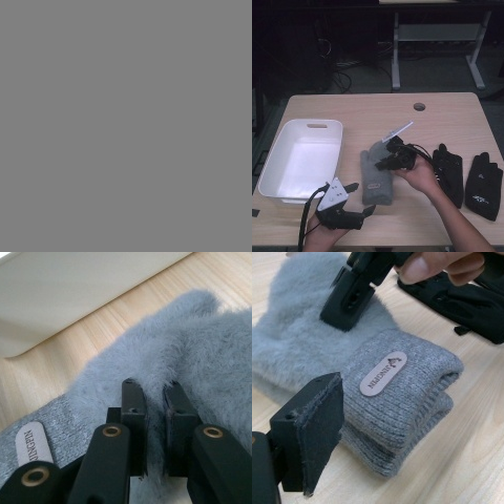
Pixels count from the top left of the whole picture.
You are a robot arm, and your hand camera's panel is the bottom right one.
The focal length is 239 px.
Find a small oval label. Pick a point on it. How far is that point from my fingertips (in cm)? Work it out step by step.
Where the fingertips would meet: pixel (430, 385), depth ≈ 11.2 cm
Small oval label: pixel (382, 372), depth ≈ 14.6 cm
Forward = object depth − fingertip depth = 14.6 − 11.2 = 3.4 cm
Right of the fingertips ≈ -2.6 cm
Down from the fingertips ≈ -0.6 cm
Total distance = √(forward² + right² + down²) = √(3.4² + (-2.6)² + (-0.6)²) = 4.3 cm
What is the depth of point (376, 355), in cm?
15.5
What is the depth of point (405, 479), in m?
0.169
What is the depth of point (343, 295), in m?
0.161
